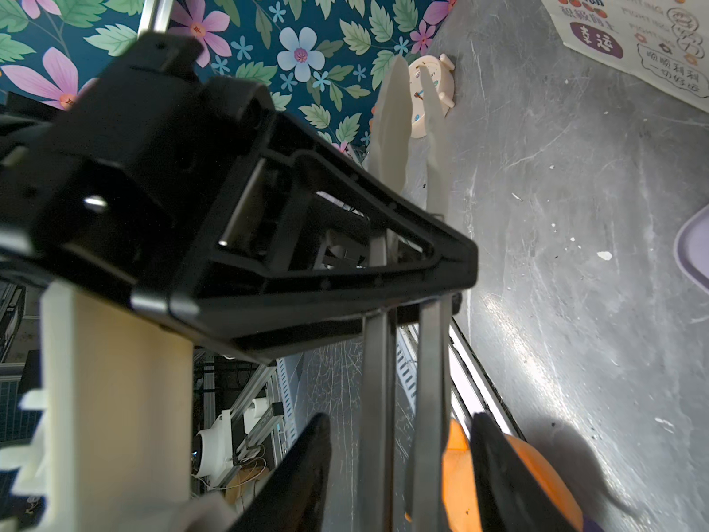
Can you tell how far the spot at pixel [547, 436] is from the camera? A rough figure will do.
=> 12 inches or so.
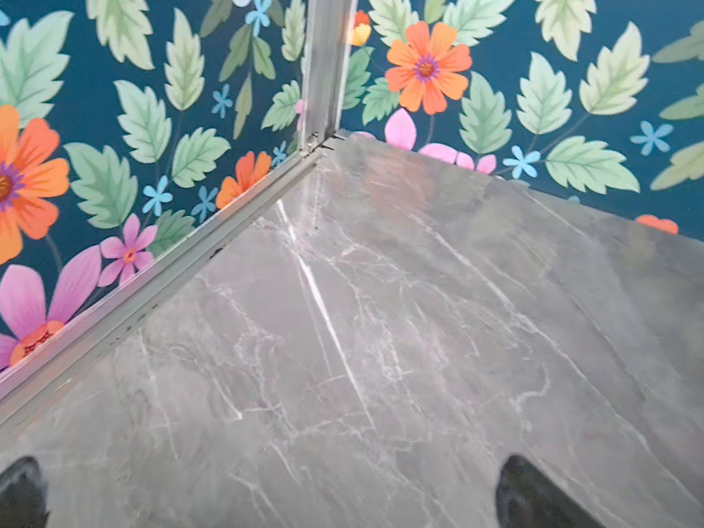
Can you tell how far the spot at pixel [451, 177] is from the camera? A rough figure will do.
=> 18 inches or so.
